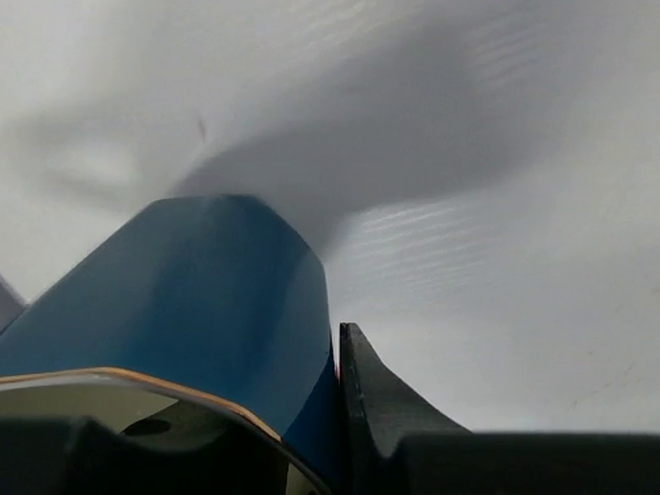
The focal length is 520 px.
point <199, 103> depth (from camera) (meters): 0.17
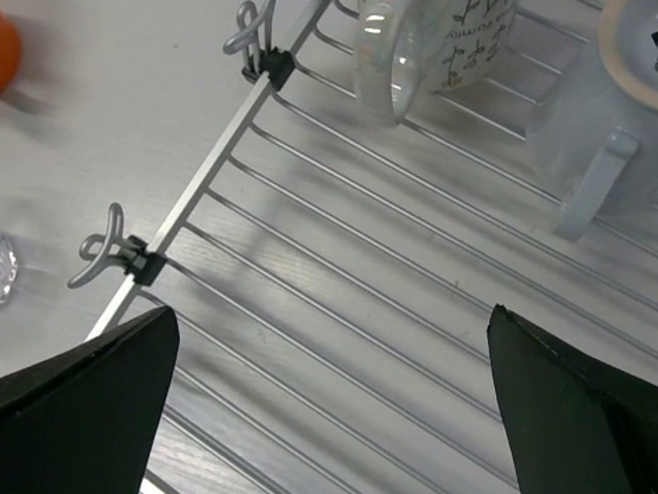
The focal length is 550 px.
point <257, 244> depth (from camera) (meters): 0.37
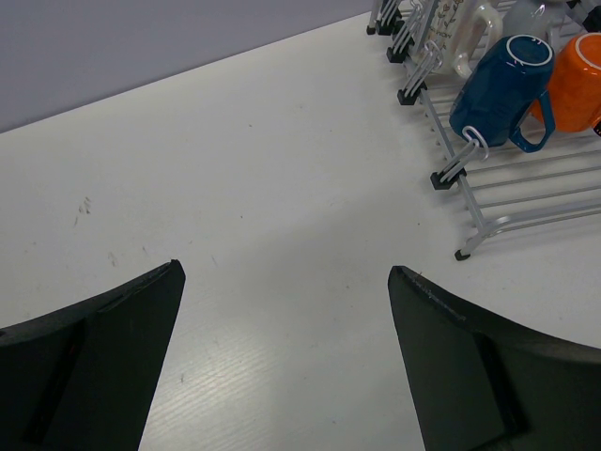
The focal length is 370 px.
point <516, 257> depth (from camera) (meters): 0.45
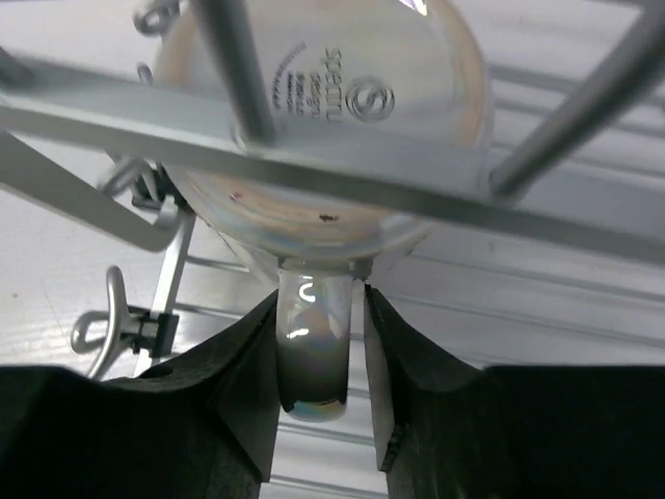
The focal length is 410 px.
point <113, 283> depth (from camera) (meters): 0.13
